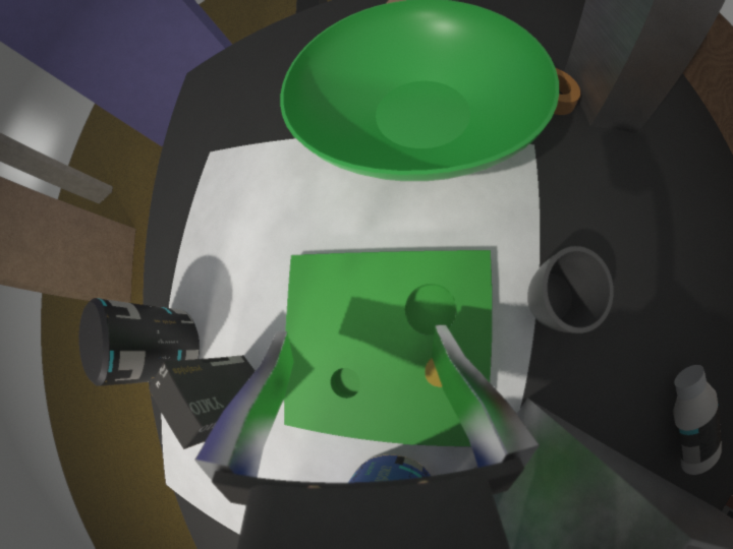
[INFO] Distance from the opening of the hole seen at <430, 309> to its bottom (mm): 10
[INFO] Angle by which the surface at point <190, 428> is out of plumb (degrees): 89
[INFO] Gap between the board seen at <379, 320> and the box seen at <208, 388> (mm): 12
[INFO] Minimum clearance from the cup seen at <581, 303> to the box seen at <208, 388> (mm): 204
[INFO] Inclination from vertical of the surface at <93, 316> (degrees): 90
